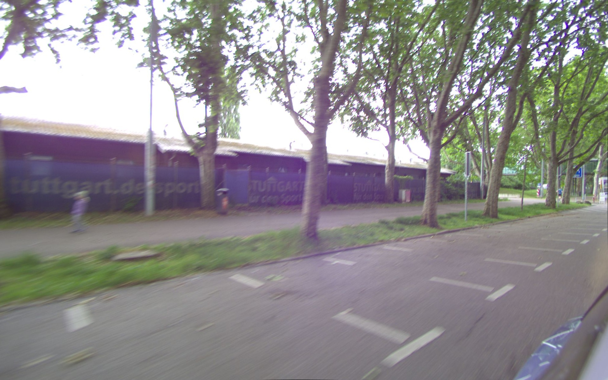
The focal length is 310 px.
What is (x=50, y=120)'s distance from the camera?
59.7 ft

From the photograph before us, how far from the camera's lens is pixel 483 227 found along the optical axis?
1413cm

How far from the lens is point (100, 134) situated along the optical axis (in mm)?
17224

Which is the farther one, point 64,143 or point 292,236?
point 64,143

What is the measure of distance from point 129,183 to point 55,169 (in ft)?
8.21

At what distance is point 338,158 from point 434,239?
740 inches

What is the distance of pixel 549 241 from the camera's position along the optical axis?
933 cm

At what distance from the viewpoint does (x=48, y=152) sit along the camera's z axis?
15.5m

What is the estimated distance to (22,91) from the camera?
12383mm

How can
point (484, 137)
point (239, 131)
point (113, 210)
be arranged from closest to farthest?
point (113, 210) < point (484, 137) < point (239, 131)

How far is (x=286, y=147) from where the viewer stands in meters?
28.4

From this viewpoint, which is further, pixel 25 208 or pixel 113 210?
pixel 113 210

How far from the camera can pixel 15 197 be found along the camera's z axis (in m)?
11.0

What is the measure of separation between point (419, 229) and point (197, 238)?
862cm

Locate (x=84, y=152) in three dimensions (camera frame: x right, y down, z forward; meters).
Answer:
(-11.30, -1.71, 16.45)

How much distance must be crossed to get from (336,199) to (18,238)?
54.1ft

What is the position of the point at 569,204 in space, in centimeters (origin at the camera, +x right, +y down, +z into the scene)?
(2509, 165, 2922)

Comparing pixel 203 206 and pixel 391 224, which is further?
pixel 203 206

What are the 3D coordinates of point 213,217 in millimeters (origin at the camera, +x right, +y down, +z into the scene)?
(-3534, 1239, 12914)

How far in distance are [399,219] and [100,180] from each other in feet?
41.2

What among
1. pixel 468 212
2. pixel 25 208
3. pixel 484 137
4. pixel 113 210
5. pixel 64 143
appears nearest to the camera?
pixel 25 208

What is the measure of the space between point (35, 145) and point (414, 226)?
18.0m

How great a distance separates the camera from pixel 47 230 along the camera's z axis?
905 centimetres
